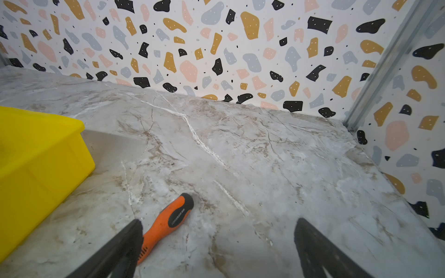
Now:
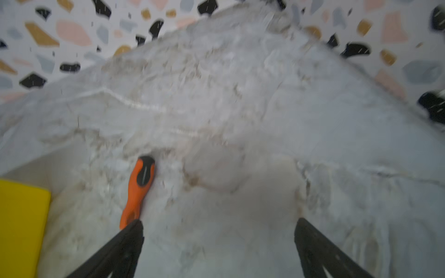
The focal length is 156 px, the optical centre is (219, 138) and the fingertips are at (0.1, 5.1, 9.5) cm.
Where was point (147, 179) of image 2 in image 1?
[178, 222]
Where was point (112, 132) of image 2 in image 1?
[170, 152]
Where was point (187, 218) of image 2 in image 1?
out of view
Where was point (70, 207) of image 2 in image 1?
[98, 193]
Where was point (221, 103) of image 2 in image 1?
[279, 193]
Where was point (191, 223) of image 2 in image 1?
out of view
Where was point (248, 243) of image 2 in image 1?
out of view
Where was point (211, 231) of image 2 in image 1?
out of view
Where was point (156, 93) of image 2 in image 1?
[222, 144]
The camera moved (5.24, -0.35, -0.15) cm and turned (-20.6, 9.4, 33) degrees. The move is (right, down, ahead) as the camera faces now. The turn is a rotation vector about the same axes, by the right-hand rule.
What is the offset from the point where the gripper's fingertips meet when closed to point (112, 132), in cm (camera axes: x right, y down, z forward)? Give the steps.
Same point in image 1: (170, 152)
Lens distortion: small
Without the rotation = (170, 152) rotated by (20.6, -9.4, -33) degrees = (142, 131)
Shift in x = 142 − 112 = 30 px
Pixels from centre = 142 − 219 = -77 px
Depth = (focal length × move right − pixels from centre × move ahead) / shift = (156 × 5.24 − (-77) × (-0.15)) / 30 = (817.44 − 11.55) / 30 = 805.89 / 30 = 26.9 cm
Right of the camera = (x − centre x) × depth / focal length = (112 − 219) × 26.9 / 156 = -18.5 cm
Down from the camera = (y − centre y) × depth / focal length = (132 − 138) × 26.9 / 156 = -1.0 cm
Offset = (right, down, depth) − fingertips = (-18.5, -1.0, 26.9) − (0.1, 5.1, 9.5) = (-18.6, -6.1, 17.4) cm
Would closing now pinch that exact spot? no
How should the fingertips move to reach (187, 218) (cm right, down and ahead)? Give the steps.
Same point in image 1: out of view, so can't triangulate
Depth by eye ≈ 18.1 cm
Right of the camera ≈ -3.7 cm
Down from the camera ≈ 8.7 cm
Offset = (right, down, depth) − fingertips = (-3.7, 8.7, 18.1) − (0.1, 5.1, 9.5) = (-3.8, 3.6, 8.6) cm
Would closing now pinch that exact spot? no
